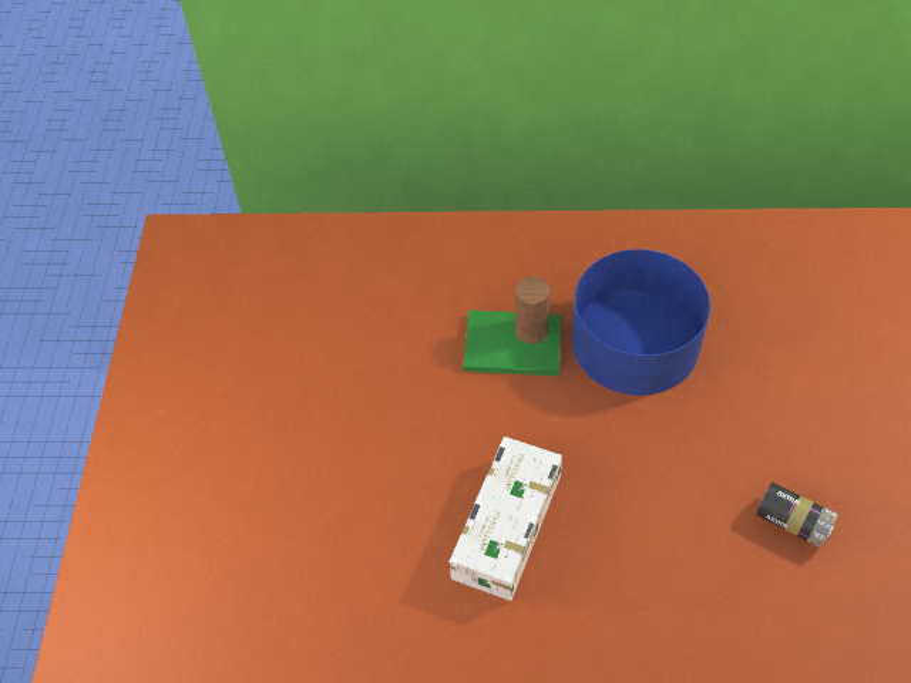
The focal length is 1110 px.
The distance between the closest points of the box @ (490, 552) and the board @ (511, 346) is 9 cm.
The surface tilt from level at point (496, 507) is 0 degrees.
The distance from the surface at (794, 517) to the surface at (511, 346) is 31 cm.
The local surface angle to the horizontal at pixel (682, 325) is 1 degree.
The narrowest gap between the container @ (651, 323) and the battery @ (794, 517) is 14 cm.
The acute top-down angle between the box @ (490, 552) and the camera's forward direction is 25 degrees.
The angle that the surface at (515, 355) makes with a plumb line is 90 degrees.
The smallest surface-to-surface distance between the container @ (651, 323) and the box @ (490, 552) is 11 cm.
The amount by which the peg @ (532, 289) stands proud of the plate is 7 cm.
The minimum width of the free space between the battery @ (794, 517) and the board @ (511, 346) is 22 cm.
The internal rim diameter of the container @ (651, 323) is 12 cm.
